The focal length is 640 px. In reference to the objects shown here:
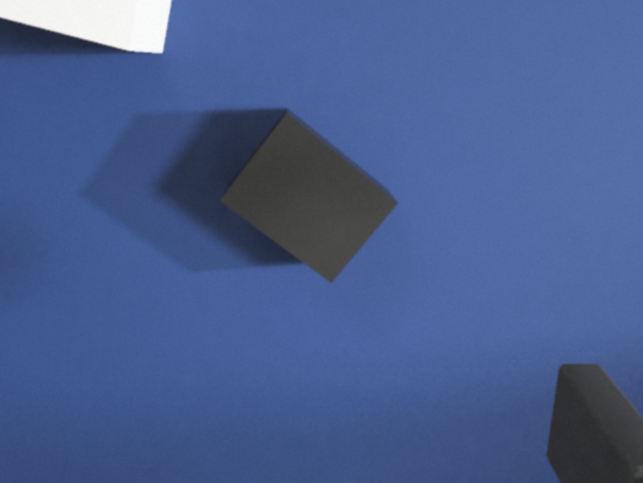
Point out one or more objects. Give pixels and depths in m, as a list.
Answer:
- block (308,197): 0.220 m

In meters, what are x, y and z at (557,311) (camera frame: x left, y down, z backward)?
(-0.098, 0.029, -0.264)

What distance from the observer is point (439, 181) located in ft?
0.81

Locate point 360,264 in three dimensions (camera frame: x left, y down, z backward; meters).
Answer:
(-0.015, 0.009, -0.255)

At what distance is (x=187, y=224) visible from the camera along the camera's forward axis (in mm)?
247

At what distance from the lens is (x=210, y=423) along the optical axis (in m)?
0.27

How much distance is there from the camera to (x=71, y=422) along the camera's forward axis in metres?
0.27

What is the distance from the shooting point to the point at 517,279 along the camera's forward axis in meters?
0.26

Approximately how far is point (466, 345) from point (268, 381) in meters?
0.08

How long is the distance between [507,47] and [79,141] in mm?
160

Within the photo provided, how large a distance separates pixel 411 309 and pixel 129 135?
12.8cm

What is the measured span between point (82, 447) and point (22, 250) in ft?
0.29

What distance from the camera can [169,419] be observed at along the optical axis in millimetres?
269

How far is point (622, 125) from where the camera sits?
0.803ft

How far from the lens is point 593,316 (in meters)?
0.27
